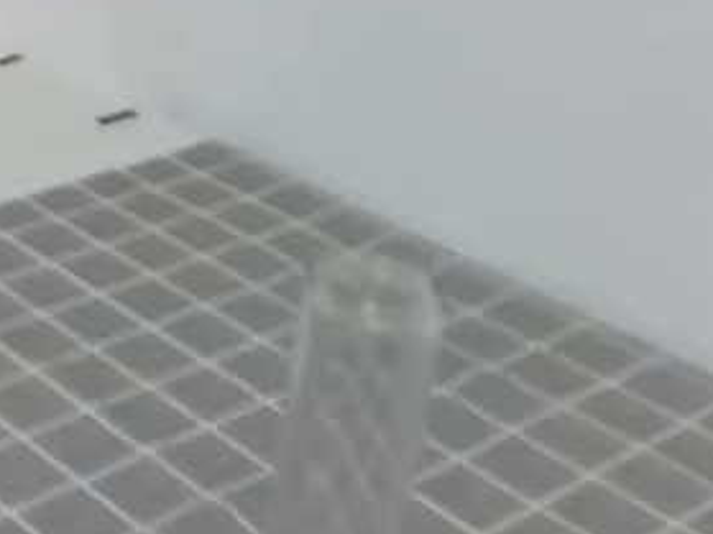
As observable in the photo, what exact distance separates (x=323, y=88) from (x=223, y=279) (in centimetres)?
16.7

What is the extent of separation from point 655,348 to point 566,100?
0.144 meters

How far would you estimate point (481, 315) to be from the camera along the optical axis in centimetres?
88.6

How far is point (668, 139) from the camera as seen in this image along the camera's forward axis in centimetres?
82.8

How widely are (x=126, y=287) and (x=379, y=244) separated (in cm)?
16.6

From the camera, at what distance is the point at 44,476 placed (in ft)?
2.317

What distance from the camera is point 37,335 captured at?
2.705 ft

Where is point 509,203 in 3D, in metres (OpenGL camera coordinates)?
(0.088, 0.037, -0.918)

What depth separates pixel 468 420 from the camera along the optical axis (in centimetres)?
78.2

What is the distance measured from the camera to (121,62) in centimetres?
115.4

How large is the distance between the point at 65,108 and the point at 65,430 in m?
0.457

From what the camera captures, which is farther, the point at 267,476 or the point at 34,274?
the point at 34,274

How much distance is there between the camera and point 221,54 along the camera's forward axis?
42.00 inches

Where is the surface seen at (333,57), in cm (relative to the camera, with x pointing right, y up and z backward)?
(-1.5, 13.2, -99.0)

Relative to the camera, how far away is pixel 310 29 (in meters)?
0.996

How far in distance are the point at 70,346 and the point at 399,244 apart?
237 mm

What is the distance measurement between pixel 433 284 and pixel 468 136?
0.090 meters

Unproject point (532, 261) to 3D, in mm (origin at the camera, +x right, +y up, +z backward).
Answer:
(102, 3, -917)

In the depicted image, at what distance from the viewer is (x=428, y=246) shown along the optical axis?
0.963 meters
